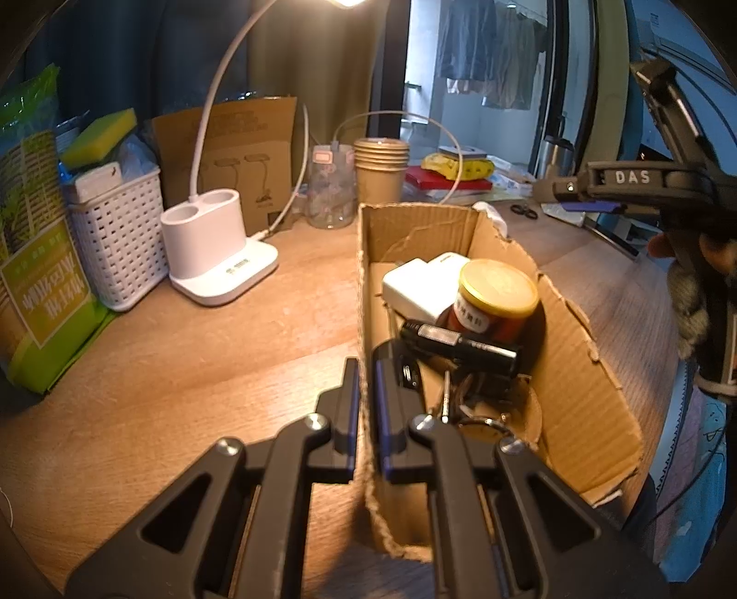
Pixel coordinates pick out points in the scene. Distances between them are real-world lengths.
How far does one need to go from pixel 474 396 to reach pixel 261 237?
0.279 m

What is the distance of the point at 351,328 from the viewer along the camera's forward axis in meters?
0.222

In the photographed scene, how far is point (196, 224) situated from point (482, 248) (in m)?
0.269

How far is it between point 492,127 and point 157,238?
2568 millimetres

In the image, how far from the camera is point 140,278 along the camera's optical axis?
21.4 cm

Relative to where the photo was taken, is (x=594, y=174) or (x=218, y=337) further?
(x=218, y=337)

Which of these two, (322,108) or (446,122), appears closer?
(322,108)

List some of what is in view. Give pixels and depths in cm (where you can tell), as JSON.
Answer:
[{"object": "torn brown cardboard box", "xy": [576, 392], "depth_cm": 12.3}, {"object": "white perforated plastic basket", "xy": [115, 240]}, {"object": "black cylindrical tube", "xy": [461, 346], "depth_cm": 16.0}, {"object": "round yellow lid", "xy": [495, 295], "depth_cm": 15.5}, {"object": "white rectangular charger block", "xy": [415, 288], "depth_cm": 21.1}, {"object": "wooden desk", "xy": [184, 369], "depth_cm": 17.1}]

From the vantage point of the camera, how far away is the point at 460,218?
0.266 meters

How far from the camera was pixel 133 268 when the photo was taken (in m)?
0.202

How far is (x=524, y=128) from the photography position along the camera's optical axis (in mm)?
1593

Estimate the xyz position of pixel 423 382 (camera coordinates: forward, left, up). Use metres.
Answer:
(0.178, -0.038, -0.056)

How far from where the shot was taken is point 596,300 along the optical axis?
0.267 metres

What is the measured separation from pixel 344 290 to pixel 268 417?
0.450ft

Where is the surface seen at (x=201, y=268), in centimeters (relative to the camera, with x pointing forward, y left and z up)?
(23.7, 15.7, 2.8)

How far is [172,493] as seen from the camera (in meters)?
0.042

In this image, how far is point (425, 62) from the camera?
5.526 ft

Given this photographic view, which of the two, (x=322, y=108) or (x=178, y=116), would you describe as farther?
(x=322, y=108)
